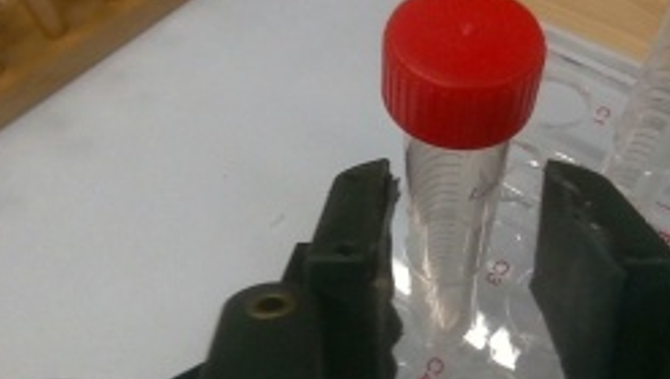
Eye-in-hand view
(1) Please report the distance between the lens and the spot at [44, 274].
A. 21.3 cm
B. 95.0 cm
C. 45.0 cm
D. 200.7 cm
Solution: A
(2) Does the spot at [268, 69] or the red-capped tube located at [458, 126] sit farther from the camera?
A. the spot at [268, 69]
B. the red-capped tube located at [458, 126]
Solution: A
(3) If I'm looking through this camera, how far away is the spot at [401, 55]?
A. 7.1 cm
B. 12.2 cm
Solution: A
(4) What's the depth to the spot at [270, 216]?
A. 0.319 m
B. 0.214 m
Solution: B
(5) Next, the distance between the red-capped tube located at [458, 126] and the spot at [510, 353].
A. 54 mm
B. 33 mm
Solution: A
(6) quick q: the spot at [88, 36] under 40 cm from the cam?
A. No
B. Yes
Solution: B
